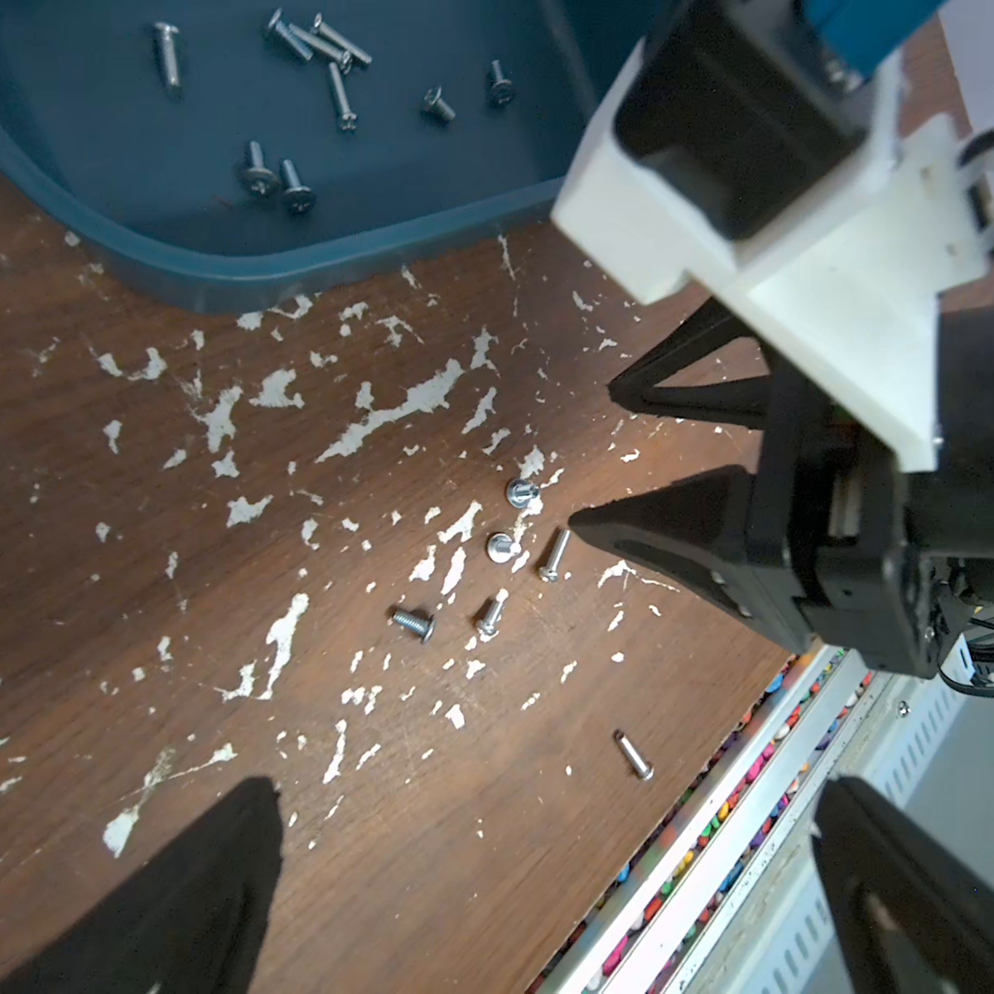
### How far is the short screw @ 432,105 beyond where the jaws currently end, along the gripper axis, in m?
0.208 meters

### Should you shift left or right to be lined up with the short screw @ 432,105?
Left

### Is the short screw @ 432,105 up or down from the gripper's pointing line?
Up

